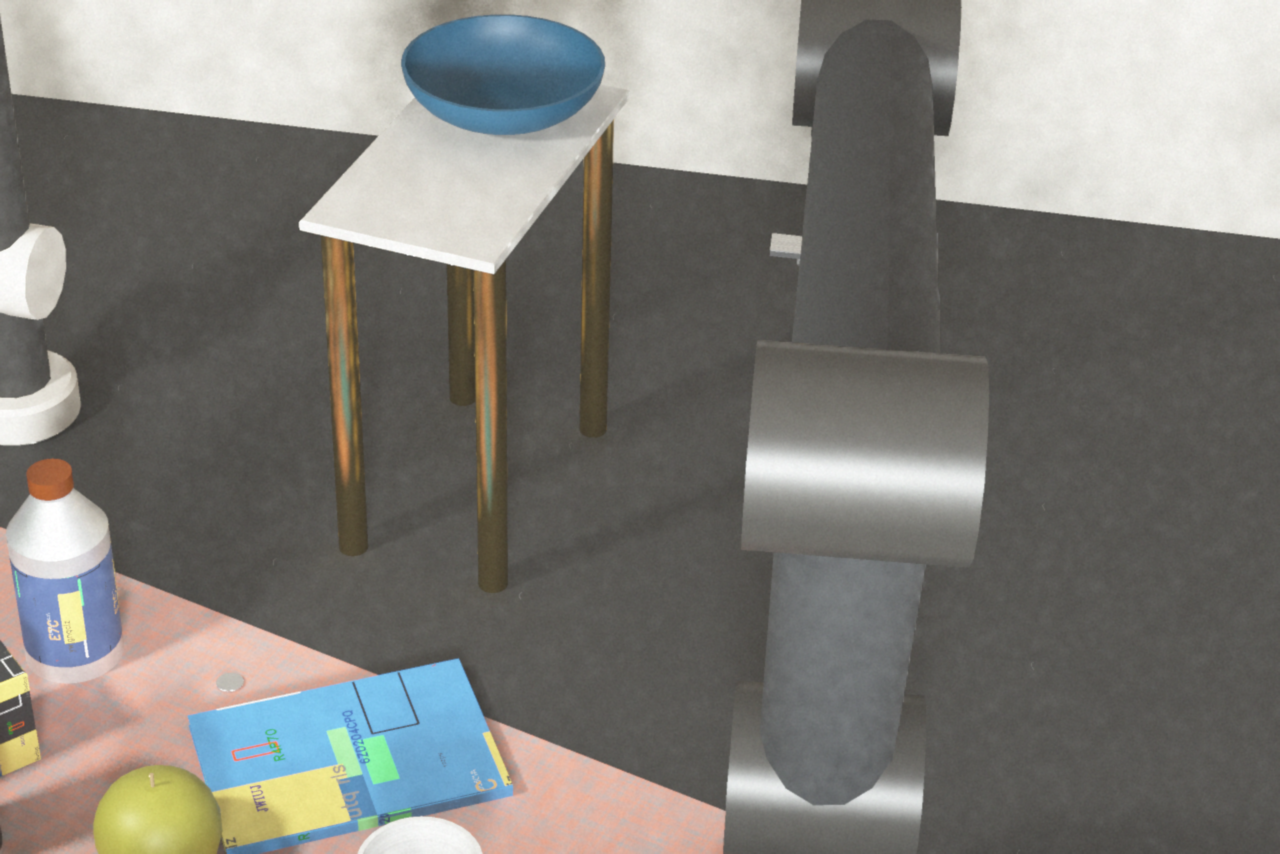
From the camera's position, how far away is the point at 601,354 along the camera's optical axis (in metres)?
1.932

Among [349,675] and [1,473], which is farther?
[1,473]

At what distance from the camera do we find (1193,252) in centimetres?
223.0

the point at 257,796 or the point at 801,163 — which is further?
the point at 801,163

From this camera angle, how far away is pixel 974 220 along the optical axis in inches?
89.13

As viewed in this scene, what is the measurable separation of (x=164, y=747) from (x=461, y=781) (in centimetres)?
20.9

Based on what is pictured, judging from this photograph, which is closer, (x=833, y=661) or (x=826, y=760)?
(x=833, y=661)

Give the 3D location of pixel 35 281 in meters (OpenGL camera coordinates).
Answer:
(-0.463, 0.111, -1.877)

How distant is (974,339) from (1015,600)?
1.130 feet

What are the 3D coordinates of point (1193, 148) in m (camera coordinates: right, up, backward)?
(0.500, 0.252, -2.215)

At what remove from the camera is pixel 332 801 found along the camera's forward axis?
1.628 metres

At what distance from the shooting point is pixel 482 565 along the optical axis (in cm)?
180.8

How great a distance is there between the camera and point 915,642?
178.9cm

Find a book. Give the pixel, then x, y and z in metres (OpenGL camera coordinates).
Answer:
(347, 757), at (-0.198, -0.224, -1.662)

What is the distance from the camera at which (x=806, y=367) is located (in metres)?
1.170

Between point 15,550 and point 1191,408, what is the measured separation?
37.82 inches

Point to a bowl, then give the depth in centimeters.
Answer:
(503, 72), 182.6 centimeters

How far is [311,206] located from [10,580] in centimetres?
56.3

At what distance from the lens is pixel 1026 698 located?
174.4 cm
